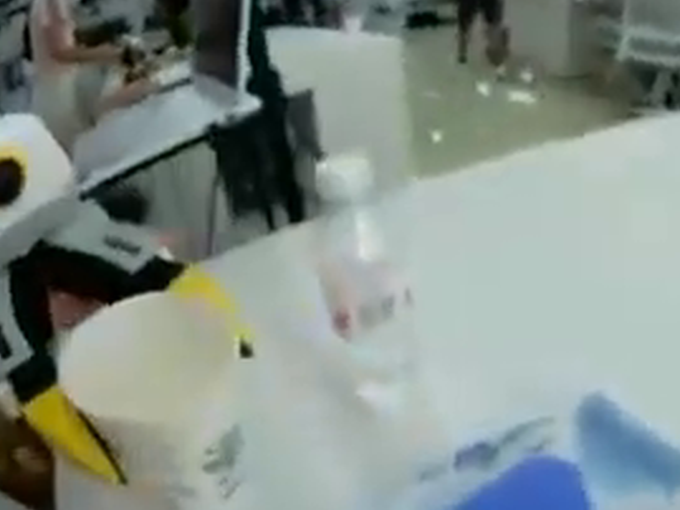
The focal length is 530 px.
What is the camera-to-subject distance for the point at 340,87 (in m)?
2.00

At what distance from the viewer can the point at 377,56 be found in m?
1.99

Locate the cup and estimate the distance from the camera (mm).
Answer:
(160,392), 169 mm

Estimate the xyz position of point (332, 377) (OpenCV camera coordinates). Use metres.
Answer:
(-0.007, 0.095, 0.411)

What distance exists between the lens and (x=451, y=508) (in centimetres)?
27.6

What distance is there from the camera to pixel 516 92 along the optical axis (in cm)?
377.3

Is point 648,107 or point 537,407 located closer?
point 537,407

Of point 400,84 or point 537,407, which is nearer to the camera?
point 537,407

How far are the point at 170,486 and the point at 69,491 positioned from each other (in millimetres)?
262

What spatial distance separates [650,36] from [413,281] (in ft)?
8.95

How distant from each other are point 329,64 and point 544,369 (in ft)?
5.93

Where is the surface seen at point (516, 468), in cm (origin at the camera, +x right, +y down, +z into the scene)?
(10.3, 12.6, 28.8)

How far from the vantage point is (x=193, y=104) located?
76.4cm

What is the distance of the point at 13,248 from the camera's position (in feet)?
0.74

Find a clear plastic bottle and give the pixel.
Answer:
[362, 281]

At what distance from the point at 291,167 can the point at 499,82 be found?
11.859 feet

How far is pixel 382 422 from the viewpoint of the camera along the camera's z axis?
0.36 meters

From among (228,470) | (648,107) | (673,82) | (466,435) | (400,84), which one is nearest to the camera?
(228,470)

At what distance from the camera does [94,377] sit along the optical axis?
0.18 m
